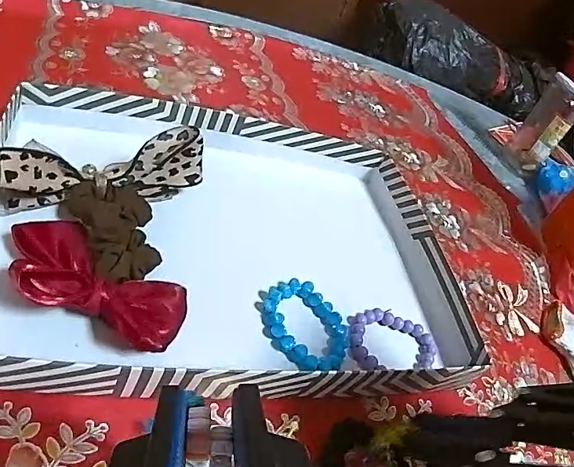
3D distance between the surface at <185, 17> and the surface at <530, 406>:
58.4 cm.
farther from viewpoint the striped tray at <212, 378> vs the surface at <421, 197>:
The surface at <421, 197>.
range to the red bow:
25.1 cm.
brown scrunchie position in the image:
<118, 228>
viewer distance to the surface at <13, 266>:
20.9 cm.
